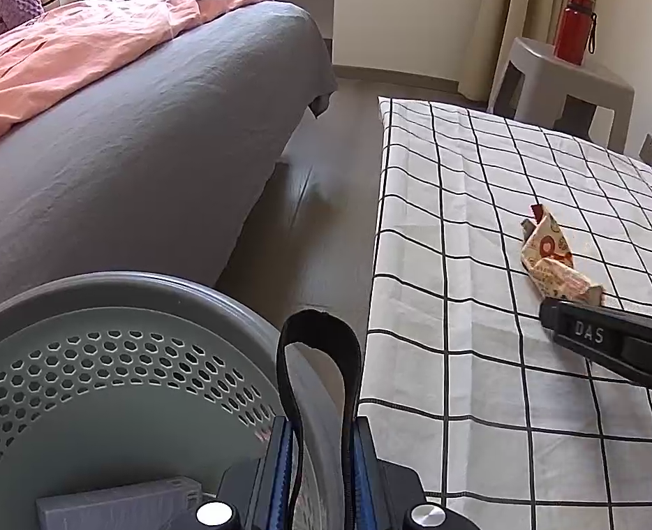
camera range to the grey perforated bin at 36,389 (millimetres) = 232
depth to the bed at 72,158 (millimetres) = 330
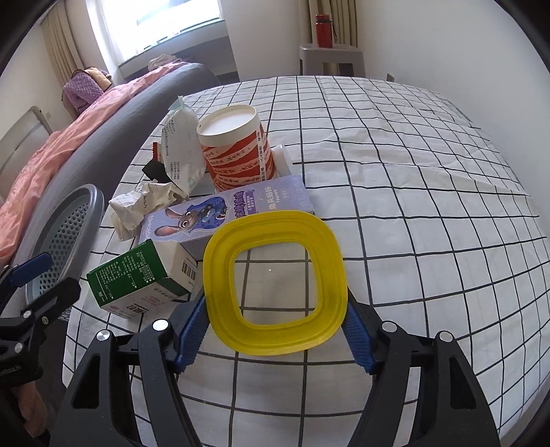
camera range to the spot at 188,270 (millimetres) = 155
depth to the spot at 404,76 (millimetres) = 667
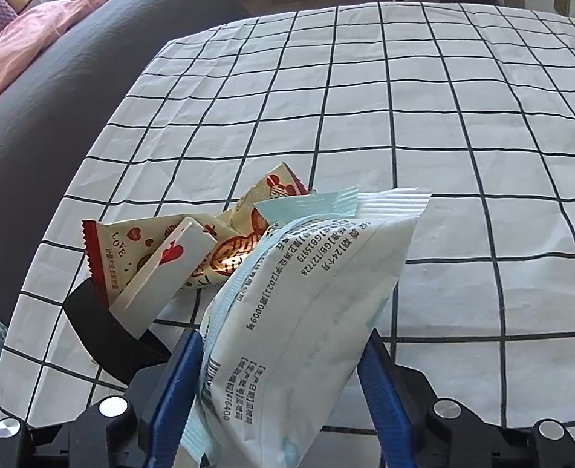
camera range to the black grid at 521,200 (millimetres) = 166
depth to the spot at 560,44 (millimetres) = 252
